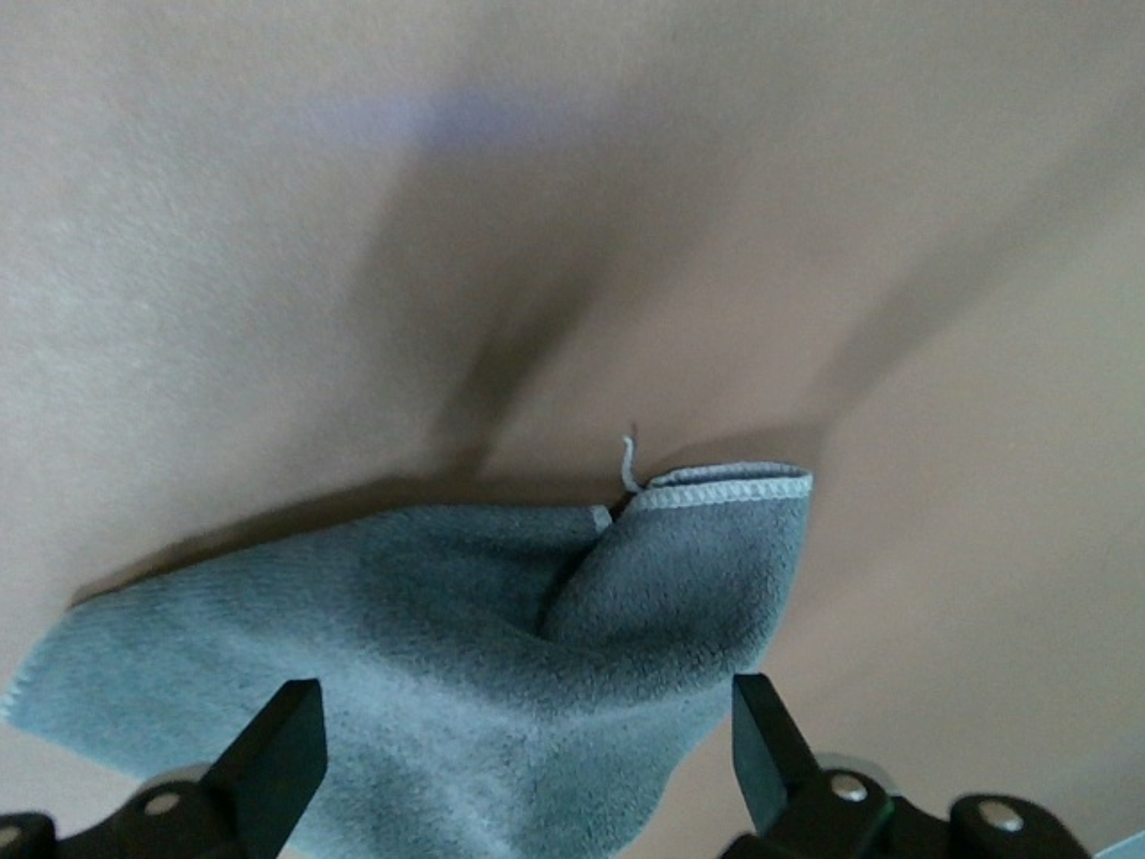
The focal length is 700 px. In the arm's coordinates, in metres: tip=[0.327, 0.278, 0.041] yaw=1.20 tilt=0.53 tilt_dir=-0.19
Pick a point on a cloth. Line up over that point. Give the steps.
Cloth: pixel (521, 718)
Going straight down, the gripper lands at: (529, 660)
Gap right in the picture: about -0.003 m
Gap up in the picture: about -0.012 m
Picture right, in the arm's axes = (cos(yaw), sin(yaw)) = (cos(1.20), sin(1.20)) = (0.362, 0.932)
Picture up, in the arm's axes = (-sin(yaw), cos(yaw)) = (-0.932, 0.362)
Move = gap right * picture right + gap up * picture up = -0.003 * (0.362, 0.932) + (-0.012) * (-0.932, 0.362) = (0.010, -0.007) m
New position = tip + move = (0.327, 0.278) + (0.010, -0.007) = (0.337, 0.271) m
Length of the move = sqrt(0.010^2 + (-0.007)^2) = 0.012 m
Lined up to begin with (within 0.02 m)? 0.012 < 0.02, so yes
